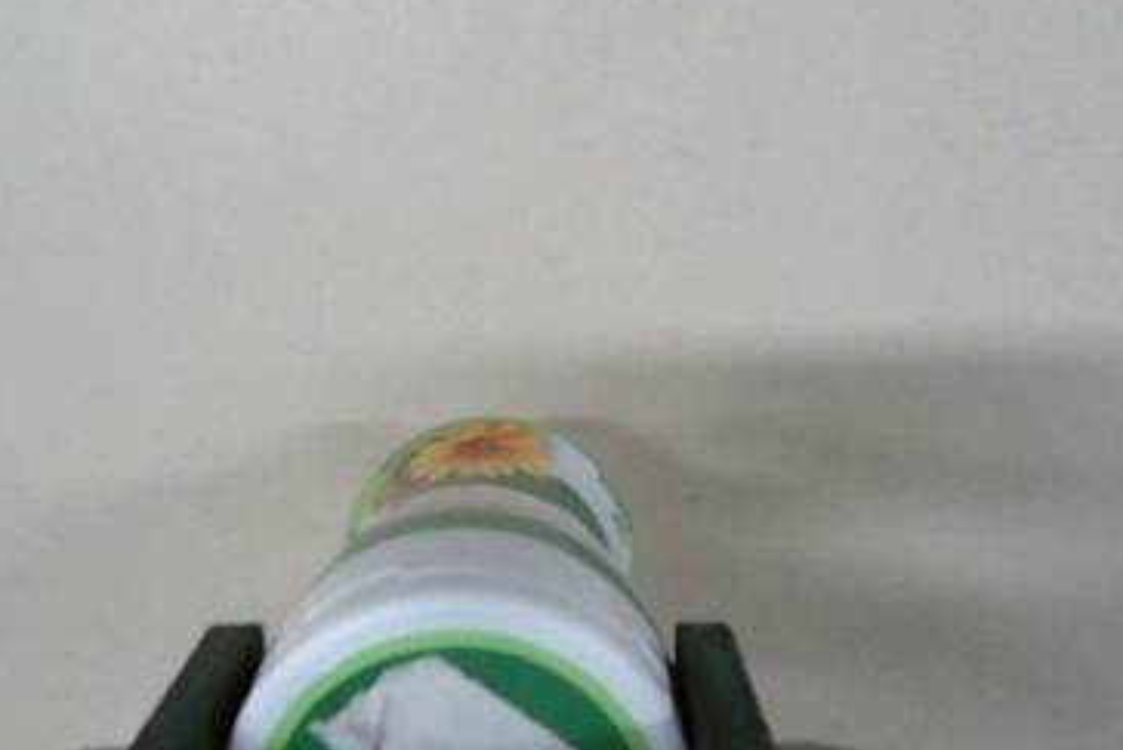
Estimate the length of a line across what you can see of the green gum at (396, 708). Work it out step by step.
Real size ≈ 4.6 cm
Opposite edges: (242, 708), (674, 708)
Apparent size = 674 - 242 = 432 px
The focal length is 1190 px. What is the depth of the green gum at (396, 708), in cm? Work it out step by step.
Distance from the camera = focal length * real size / apparent size = 1190 * 4.6 / 432 = 12.7 cm
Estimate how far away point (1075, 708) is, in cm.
24.7
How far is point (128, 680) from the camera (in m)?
0.255
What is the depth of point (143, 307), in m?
0.249
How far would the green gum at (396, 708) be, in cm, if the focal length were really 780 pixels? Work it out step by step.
Distance from the camera = focal length * real size / apparent size = 780 * 4.6 / 432 = 8.3 cm
